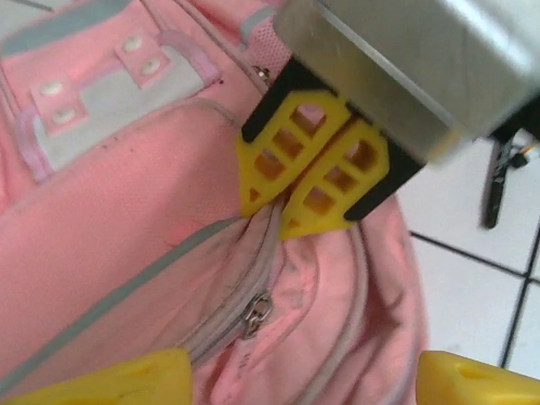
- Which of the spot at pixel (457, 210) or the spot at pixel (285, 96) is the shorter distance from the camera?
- the spot at pixel (285, 96)
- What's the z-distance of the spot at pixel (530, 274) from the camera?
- 247 millimetres
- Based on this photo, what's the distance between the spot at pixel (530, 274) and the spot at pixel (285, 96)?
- 203 millimetres
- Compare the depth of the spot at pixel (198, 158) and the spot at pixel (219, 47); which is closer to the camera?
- the spot at pixel (198, 158)
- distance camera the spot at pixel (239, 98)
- 246 millimetres
